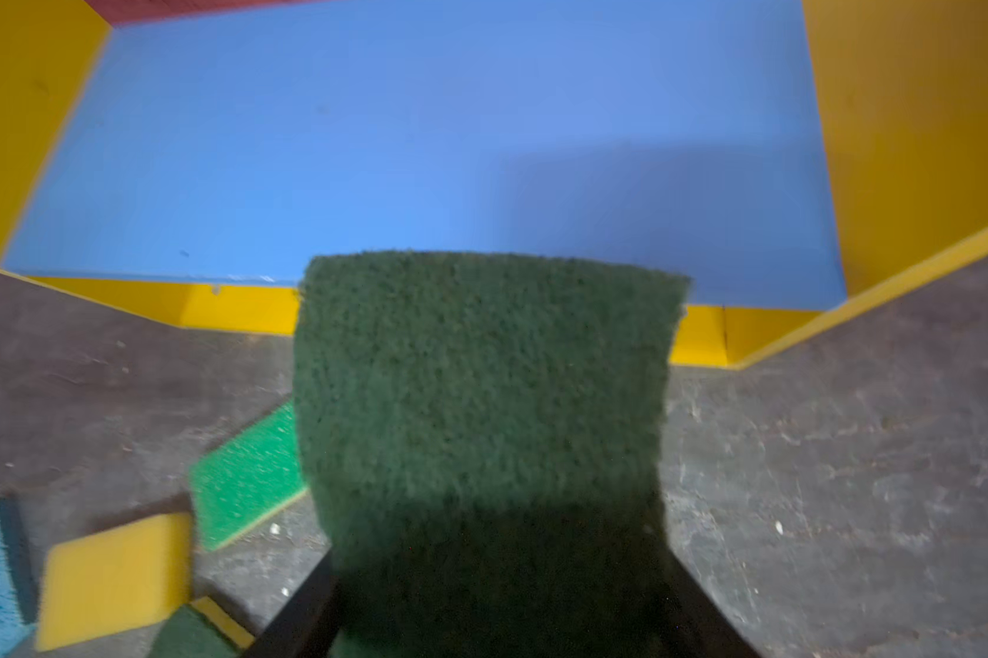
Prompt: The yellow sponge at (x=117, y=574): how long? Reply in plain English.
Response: It's 11.7 cm long.

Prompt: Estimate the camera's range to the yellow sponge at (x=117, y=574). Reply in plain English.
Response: Close to 31.0 cm.

